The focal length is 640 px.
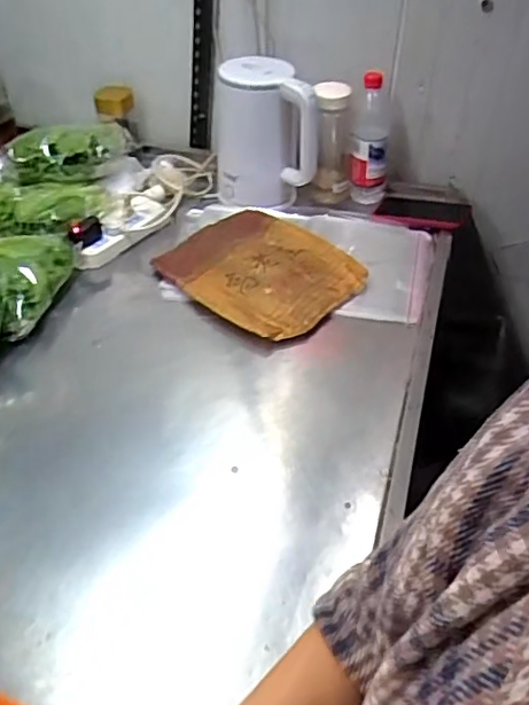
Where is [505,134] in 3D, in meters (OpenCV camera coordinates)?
(0.427, -0.387, 1.104)

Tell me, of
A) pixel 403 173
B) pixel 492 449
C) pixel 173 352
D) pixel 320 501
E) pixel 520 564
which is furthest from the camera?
pixel 403 173

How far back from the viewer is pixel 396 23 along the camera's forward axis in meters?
1.040

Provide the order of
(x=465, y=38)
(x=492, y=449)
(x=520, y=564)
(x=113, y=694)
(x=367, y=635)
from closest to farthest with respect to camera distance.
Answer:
(x=520, y=564)
(x=492, y=449)
(x=367, y=635)
(x=113, y=694)
(x=465, y=38)

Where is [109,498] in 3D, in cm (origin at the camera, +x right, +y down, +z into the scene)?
(-17.1, 16.1, 72.0)

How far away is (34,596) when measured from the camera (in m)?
0.637

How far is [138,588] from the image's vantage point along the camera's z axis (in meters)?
0.640

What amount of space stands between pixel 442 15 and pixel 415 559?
0.954m

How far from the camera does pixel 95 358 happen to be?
90.1 centimetres

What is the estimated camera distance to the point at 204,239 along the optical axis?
1054 mm

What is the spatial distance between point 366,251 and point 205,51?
45.3 centimetres

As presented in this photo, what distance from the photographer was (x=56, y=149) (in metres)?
1.060

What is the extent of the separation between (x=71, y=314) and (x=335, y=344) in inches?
15.54

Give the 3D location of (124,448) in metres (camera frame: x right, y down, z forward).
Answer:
(-0.166, 0.114, 0.772)

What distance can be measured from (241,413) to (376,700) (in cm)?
49.8

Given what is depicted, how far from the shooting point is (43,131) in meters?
1.079

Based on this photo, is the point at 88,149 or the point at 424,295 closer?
the point at 424,295

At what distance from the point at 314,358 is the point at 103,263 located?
0.386 m

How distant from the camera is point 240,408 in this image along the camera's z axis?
31.60 inches

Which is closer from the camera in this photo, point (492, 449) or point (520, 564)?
point (520, 564)

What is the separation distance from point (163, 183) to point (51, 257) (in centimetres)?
31.0

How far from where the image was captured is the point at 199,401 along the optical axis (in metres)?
0.815
